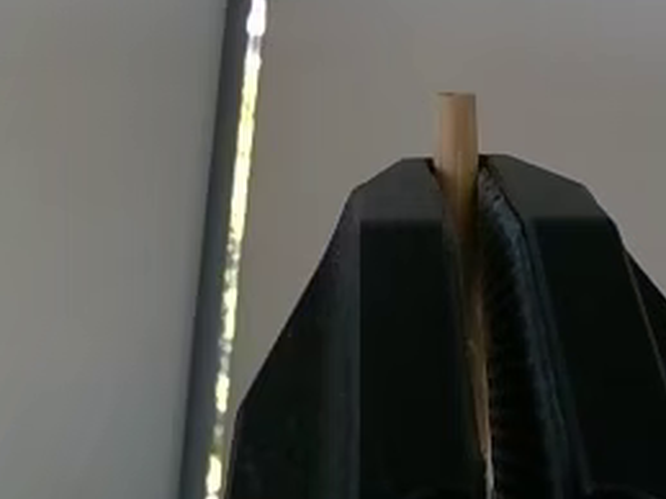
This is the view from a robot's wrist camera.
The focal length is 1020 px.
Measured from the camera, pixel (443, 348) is 6.9 centimeters away.
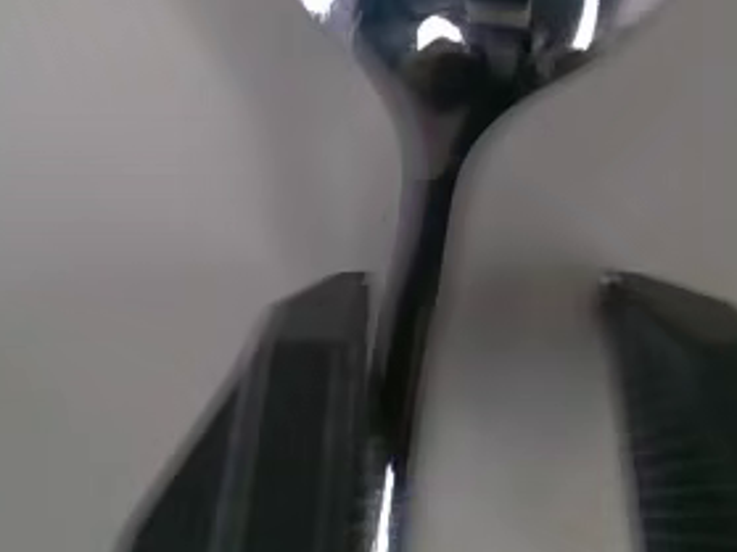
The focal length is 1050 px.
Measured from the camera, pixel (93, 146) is 10.6 centimeters away.
